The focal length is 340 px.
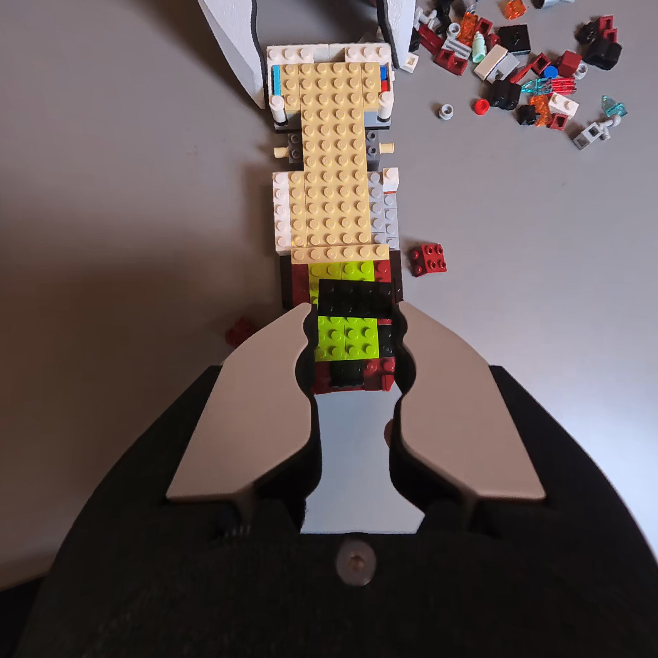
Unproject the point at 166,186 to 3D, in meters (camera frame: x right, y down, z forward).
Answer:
(-0.089, -0.080, 0.195)

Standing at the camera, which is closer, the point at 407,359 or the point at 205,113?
the point at 407,359

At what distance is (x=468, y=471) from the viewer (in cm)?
6.4

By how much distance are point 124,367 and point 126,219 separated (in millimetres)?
81

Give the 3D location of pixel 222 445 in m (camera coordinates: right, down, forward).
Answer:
(-0.022, 0.025, 0.074)

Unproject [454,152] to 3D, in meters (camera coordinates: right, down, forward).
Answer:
(0.074, -0.101, 0.186)

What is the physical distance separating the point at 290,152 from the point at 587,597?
196 mm

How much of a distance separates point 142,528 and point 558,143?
250 millimetres

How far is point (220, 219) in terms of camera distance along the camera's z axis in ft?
0.63

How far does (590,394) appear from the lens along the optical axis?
176 mm

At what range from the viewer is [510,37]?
0.601 ft

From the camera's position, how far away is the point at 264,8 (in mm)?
196

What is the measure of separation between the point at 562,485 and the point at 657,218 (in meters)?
0.21

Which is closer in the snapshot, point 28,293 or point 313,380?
point 313,380

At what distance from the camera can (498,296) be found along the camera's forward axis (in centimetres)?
18.2

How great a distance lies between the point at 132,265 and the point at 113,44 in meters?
0.13

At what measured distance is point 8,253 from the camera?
0.20 metres

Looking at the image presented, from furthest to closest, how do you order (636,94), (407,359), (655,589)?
(636,94), (407,359), (655,589)

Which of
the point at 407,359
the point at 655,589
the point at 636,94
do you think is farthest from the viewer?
the point at 636,94

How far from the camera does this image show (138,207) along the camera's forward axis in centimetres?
19.6

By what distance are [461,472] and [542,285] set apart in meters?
0.16

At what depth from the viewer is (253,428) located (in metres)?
0.08

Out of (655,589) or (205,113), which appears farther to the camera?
(205,113)
